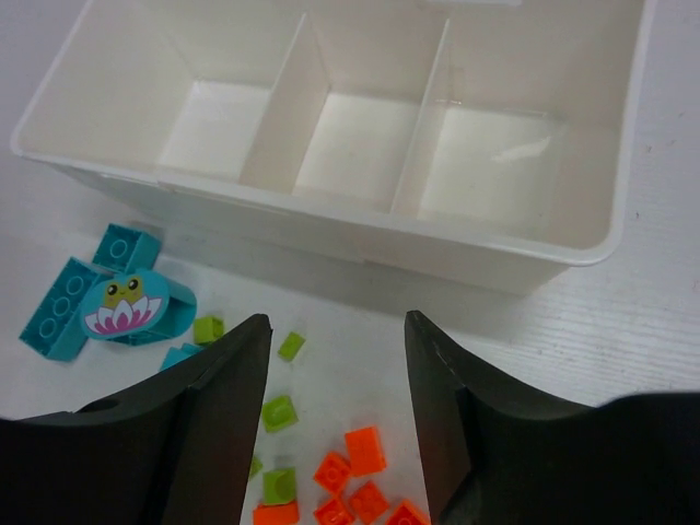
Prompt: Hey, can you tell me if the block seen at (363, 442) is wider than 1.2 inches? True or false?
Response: False.

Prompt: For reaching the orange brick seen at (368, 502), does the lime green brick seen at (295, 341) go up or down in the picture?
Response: Down.

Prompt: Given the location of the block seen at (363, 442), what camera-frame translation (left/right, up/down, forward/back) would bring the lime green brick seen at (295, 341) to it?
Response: 1.5 inches right; 1.8 inches down; 1.2 inches back.

